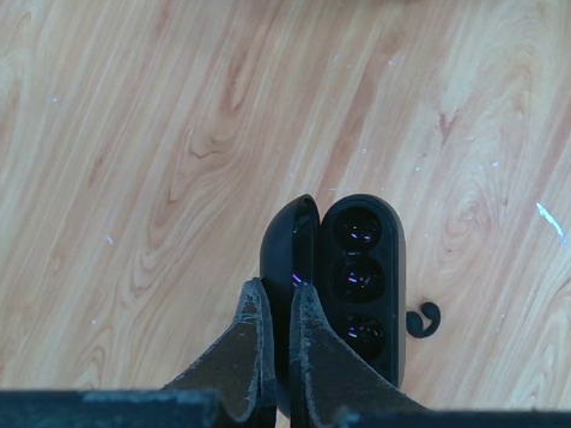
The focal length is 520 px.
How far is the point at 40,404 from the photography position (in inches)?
1.34

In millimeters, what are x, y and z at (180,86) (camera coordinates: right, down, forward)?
(-83, -100, 410)

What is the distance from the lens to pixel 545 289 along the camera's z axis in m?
0.35

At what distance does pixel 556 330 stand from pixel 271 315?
30.5 centimetres

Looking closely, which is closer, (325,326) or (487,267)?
(325,326)

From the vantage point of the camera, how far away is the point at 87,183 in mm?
412

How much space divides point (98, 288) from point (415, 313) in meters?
0.24

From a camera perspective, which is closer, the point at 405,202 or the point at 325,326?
the point at 325,326

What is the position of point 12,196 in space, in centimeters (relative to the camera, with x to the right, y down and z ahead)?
(-22.2, -1.4, 42.1)

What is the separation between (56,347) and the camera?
401 mm

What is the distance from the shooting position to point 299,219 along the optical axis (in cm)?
13.9

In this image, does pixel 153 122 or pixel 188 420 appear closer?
pixel 188 420

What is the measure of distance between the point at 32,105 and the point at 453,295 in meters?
0.36

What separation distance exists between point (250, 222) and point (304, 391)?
0.31 metres

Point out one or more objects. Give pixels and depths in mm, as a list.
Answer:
- open black charging case (362, 275): 143 mm

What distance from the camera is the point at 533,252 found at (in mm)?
357

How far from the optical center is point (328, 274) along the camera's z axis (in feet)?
0.47

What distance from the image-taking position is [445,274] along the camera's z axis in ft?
1.20
